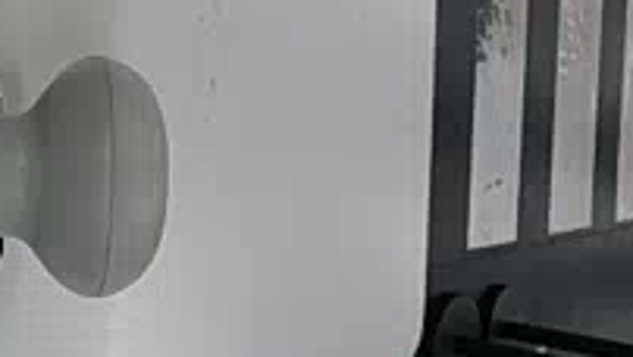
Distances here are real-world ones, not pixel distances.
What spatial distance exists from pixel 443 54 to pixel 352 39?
176.3 centimetres

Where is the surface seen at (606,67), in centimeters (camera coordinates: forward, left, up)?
(337.5, -132.0, 51.8)

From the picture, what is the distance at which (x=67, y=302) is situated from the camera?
262 mm

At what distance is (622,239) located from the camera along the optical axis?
376.6cm

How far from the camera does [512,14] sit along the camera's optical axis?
2.503 metres

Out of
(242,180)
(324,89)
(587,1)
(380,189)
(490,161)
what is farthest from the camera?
(587,1)

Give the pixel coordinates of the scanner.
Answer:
(95,176)

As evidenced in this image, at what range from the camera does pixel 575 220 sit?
3.158 meters

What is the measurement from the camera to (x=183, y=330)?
1.033 ft

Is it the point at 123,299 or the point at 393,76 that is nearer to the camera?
the point at 123,299

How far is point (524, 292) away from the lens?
2.747m

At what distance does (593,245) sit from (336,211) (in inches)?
128.09

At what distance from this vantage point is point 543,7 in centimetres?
272.9

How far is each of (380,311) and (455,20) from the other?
6.082 ft

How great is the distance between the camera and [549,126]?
2.860m

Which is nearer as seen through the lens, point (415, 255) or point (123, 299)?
point (123, 299)

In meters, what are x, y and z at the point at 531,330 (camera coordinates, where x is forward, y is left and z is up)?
(2.469, -0.719, -0.521)

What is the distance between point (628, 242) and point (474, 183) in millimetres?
1927
